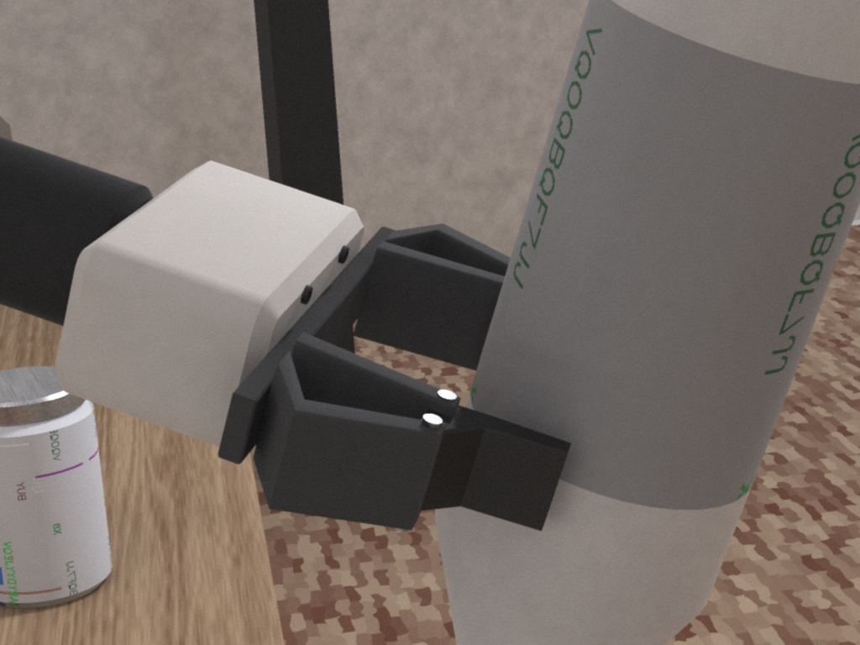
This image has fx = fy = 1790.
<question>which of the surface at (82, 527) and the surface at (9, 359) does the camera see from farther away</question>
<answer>The surface at (9, 359).</answer>
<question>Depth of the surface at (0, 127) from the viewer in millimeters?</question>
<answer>Around 489 mm.</answer>
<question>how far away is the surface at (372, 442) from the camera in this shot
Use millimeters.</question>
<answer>Around 404 mm.</answer>
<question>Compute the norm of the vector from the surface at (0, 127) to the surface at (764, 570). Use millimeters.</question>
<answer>Around 2862 mm.</answer>
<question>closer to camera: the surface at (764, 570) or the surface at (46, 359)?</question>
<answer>The surface at (46, 359).</answer>
